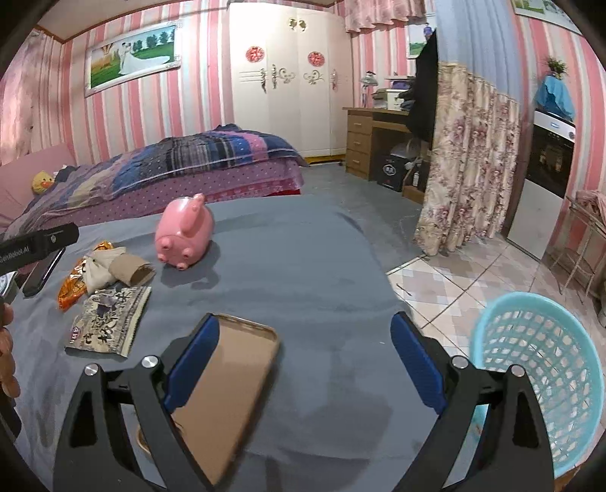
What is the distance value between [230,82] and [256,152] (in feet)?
5.810

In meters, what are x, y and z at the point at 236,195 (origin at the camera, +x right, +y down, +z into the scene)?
(-0.350, -0.278, 1.170)

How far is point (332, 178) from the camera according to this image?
2272mm

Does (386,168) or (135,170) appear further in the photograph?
(386,168)

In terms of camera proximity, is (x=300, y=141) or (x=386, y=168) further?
(x=300, y=141)

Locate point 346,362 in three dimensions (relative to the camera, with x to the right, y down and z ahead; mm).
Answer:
(34, 92, 170)

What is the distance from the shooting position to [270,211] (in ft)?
1.260

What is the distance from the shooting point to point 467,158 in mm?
806

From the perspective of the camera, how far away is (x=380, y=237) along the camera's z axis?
129.9 centimetres

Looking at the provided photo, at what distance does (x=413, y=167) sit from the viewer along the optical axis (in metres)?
1.766

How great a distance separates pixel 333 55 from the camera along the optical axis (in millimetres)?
2170

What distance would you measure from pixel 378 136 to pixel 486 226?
4.385 ft

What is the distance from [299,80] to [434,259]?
94.70 inches

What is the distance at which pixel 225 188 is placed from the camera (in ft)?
3.680

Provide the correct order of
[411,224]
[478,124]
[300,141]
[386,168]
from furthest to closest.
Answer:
1. [300,141]
2. [386,168]
3. [411,224]
4. [478,124]

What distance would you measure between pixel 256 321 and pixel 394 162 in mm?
2114

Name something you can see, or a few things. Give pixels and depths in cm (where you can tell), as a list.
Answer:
- brown phone case (222, 393): 14.5 cm
- light blue trash basket (538, 363)

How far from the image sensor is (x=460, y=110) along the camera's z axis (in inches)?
25.60
